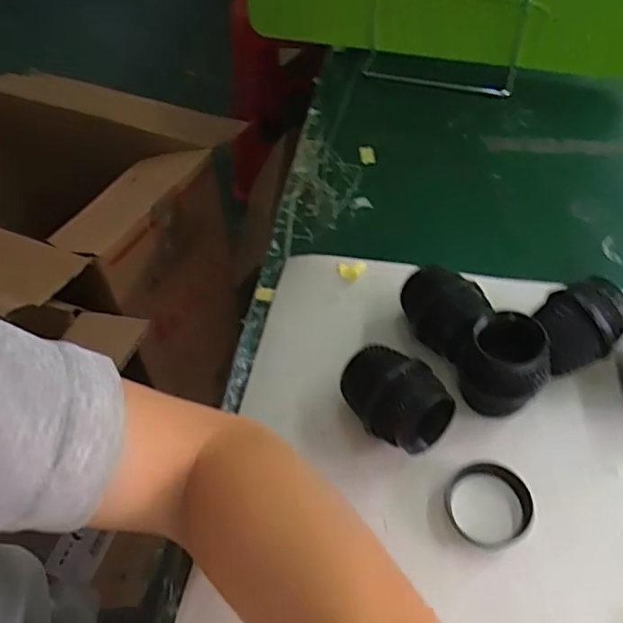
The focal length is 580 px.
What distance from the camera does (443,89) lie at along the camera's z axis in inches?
22.44

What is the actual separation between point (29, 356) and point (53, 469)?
46 millimetres

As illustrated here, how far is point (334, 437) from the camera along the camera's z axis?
34.6cm

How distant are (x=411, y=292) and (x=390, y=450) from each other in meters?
0.097

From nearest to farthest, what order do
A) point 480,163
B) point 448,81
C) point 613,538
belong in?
1. point 613,538
2. point 480,163
3. point 448,81

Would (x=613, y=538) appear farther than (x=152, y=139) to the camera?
No

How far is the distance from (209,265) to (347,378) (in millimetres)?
560

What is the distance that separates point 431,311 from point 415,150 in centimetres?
22.5

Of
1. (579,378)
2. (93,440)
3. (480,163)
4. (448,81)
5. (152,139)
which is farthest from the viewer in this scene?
(152,139)

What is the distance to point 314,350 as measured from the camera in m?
0.384

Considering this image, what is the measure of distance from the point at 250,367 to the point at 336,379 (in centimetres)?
5.7

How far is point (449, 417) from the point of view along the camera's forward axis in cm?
32.7

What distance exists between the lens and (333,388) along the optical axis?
0.364 metres

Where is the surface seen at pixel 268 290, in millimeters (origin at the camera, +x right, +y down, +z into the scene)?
(-30, -15, 416)

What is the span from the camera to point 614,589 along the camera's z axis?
287 millimetres

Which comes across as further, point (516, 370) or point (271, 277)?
point (271, 277)

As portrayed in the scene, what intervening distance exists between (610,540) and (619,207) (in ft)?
0.863

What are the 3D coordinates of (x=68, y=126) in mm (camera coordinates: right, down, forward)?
(-426, -324, 1025)

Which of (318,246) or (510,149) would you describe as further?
(510,149)

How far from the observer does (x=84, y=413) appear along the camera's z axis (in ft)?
0.737

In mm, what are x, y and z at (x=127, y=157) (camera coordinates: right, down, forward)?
(-316, -266, 1006)

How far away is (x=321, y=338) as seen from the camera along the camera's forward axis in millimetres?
391

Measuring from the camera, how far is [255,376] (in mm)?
376
